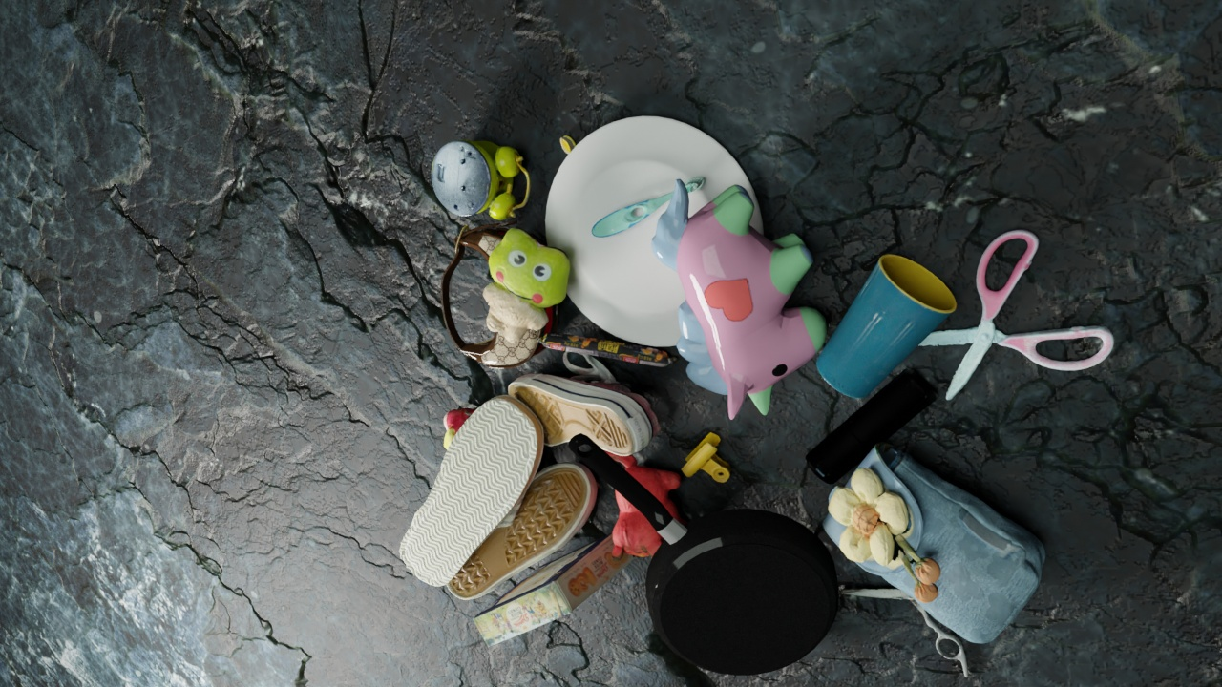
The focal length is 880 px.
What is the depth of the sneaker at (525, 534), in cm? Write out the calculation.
Edge pixels: (579, 464), (467, 600)
Actual size across the line of sight ~ 21.7 cm
Apparent size = sqrt((579 - 467)**2 + (600 - 464)**2) = 176 px
Depth = focal length * actual size / apparent size = 880 * 21.7 / 176 = 108.5 cm
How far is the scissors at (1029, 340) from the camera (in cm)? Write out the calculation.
Edge pixels: (920, 345), (1113, 338)
Actual size across the line of sight ~ 17.1 cm
Apparent size = sqrt((1113 - 920)**2 + (345 - 338)**2) = 193 px
Depth = focal length * actual size / apparent size = 880 * 17.1 / 193 = 78.0 cm
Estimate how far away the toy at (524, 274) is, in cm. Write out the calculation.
Edge pixels: (490, 251), (566, 296)
Actual size across the line of sight ~ 9.4 cm
Apparent size = sqrt((566 - 490)**2 + (296 - 251)**2) = 88 px
Depth = focal length * actual size / apparent size = 880 * 9.4 / 88 = 94.0 cm
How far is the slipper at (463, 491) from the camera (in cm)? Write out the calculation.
Edge pixels: (521, 402), (429, 585)
Actual size across the line of sight ~ 24.2 cm
Apparent size = sqrt((521 - 429)**2 + (585 - 402)**2) = 205 px
Depth = focal length * actual size / apparent size = 880 * 24.2 / 205 = 103.9 cm
